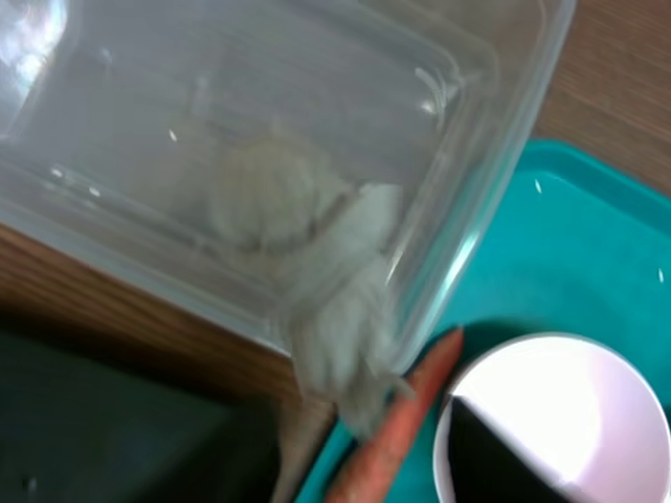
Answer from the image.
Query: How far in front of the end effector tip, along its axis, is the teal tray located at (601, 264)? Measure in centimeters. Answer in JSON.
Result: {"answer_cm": 17.1}
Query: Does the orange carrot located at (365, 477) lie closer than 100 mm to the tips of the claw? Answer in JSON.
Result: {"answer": false}
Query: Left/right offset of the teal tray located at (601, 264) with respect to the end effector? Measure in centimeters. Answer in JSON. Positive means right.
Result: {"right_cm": 14.6}
